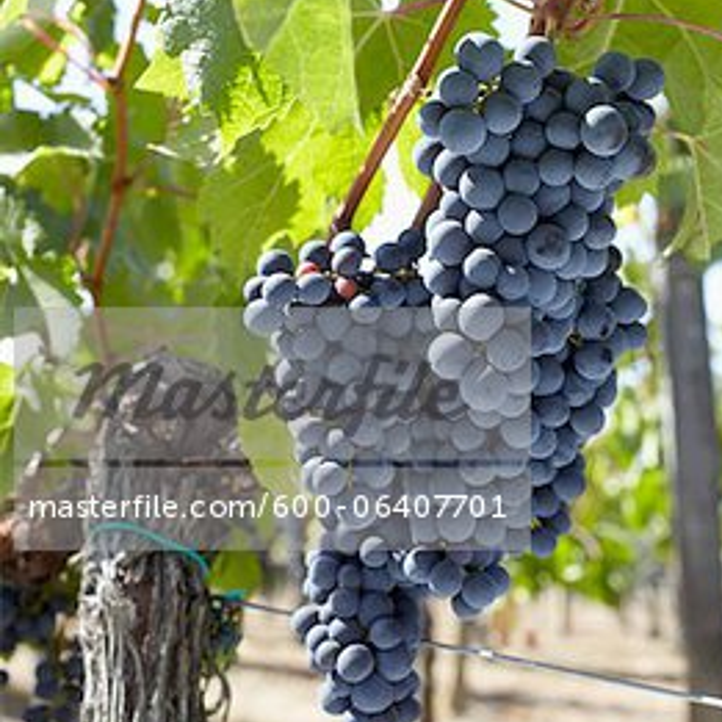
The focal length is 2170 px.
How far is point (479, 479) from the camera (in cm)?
63.5
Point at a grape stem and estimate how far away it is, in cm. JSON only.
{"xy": [120, 142], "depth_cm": 92.3}
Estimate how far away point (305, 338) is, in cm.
65.2
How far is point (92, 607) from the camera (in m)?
0.782
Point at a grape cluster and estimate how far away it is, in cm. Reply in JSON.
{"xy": [477, 338], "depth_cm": 60.8}
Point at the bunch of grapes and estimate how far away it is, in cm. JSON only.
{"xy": [538, 242], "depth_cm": 60.9}
